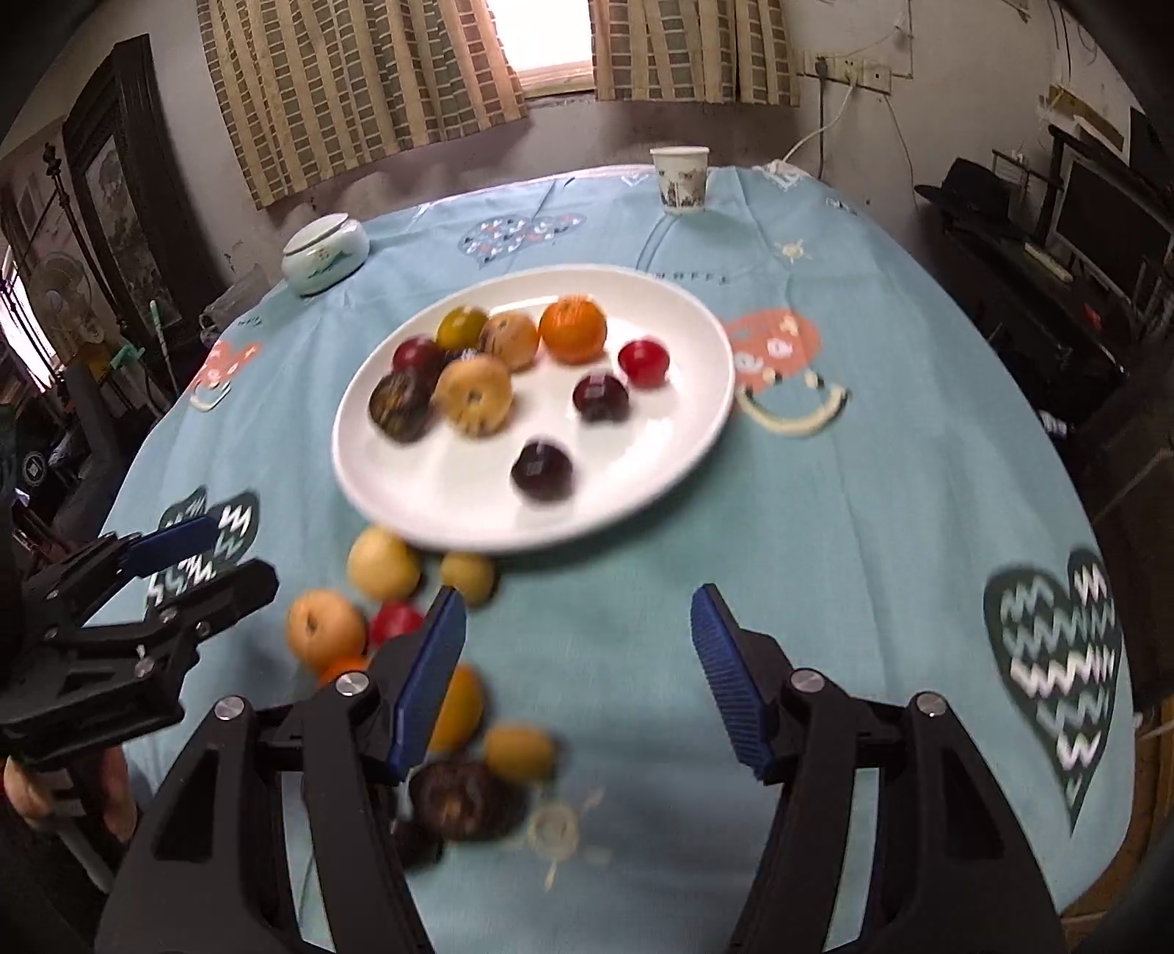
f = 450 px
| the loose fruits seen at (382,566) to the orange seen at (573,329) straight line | 18.3 centimetres |
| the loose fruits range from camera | 20.2 centimetres |
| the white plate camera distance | 23.9 centimetres |
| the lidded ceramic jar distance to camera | 48.3 centimetres |
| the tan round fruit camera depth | 25.3 centimetres |
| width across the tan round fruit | 4.6 centimetres |
